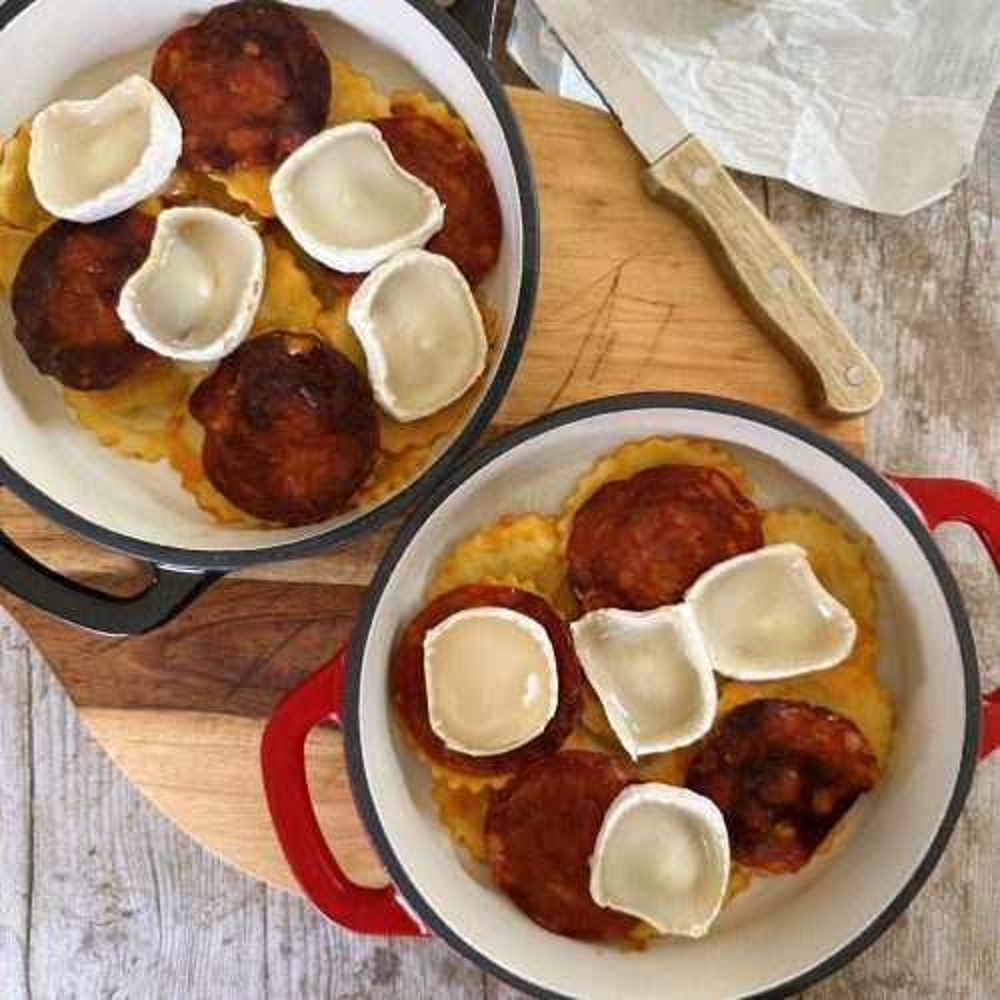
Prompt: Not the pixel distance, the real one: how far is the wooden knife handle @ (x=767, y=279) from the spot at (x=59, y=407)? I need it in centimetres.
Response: About 23.7 centimetres.

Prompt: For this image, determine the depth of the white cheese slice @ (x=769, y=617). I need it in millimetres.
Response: About 573 millimetres.

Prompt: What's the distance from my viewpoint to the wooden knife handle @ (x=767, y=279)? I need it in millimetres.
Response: About 576 millimetres.

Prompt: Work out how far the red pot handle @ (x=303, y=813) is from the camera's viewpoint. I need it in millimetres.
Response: About 543 millimetres.

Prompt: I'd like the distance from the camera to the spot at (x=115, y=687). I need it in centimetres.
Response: About 59.3 centimetres.

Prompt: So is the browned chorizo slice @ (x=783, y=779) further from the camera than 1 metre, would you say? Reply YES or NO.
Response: NO.

